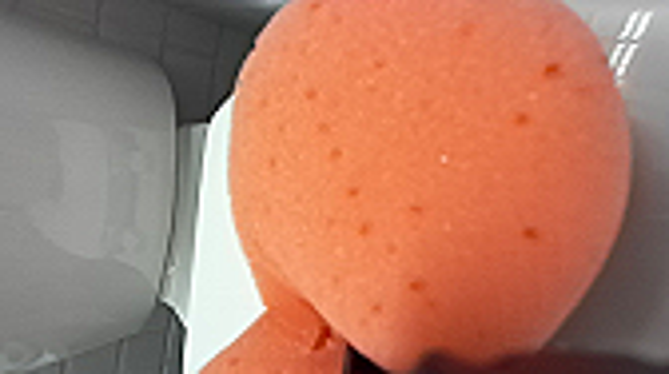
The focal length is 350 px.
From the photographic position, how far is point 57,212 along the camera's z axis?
0.307 meters

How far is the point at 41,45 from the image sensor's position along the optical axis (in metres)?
0.310

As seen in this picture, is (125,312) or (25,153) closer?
(25,153)

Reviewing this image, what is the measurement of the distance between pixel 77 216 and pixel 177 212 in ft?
0.304

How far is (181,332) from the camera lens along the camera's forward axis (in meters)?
0.672

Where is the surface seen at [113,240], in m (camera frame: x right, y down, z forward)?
(-0.209, 0.050, 0.343)

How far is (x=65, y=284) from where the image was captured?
33.0 centimetres

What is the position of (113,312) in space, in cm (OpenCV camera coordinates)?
(-23.0, 13.3, 37.6)

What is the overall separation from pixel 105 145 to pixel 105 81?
6.3 centimetres

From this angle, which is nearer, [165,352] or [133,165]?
[133,165]

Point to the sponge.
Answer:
[428,181]

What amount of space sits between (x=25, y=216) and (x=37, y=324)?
113mm

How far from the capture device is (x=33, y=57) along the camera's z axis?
0.302m

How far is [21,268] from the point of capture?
30.3 cm

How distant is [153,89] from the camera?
1.184 ft

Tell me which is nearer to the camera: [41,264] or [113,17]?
[41,264]

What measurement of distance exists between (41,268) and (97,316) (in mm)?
85

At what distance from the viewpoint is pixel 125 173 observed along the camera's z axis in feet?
1.097
